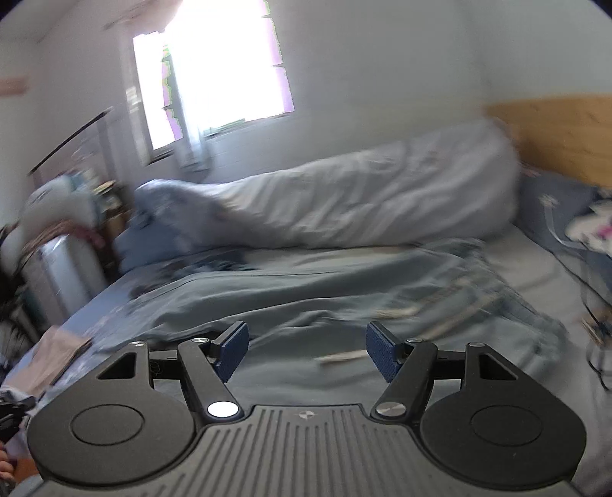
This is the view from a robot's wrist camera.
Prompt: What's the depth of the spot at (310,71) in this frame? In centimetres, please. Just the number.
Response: 125.4

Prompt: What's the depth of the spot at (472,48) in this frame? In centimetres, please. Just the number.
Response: 103.9

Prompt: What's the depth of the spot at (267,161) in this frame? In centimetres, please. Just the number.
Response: 147.4

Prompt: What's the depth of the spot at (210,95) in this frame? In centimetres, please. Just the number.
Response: 142.6

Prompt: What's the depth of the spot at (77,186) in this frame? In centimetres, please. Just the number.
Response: 118.1

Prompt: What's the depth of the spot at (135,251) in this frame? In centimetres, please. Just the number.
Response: 119.0

